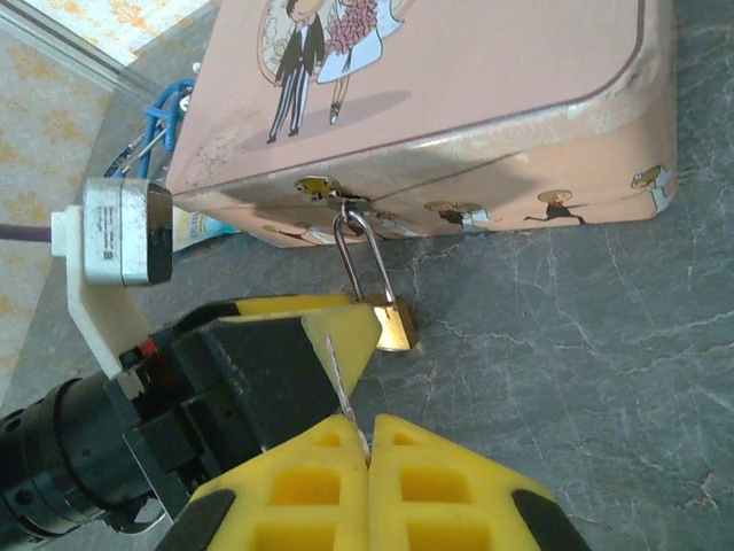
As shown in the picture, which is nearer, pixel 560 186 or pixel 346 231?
pixel 560 186

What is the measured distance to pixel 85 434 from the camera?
0.555 feet

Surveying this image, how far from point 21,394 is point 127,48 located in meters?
0.52

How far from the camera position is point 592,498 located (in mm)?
161

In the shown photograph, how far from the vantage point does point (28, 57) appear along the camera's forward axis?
25.95 inches

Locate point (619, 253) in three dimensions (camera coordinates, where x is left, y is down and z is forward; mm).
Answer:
(-100, -7, 179)

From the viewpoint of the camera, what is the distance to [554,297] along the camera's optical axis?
0.624 ft

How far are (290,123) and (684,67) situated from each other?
167mm

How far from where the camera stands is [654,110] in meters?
0.12

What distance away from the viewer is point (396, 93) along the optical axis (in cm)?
16.1

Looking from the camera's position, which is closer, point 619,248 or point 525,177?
point 525,177

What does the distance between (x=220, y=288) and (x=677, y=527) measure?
0.989 feet

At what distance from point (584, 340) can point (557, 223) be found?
0.166 feet

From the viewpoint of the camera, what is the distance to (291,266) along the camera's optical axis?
0.30 m

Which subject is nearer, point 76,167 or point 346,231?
point 346,231

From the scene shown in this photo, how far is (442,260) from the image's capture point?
23.0 cm

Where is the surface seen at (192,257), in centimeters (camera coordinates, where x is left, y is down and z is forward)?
(15.4, -1.2, 38.4)
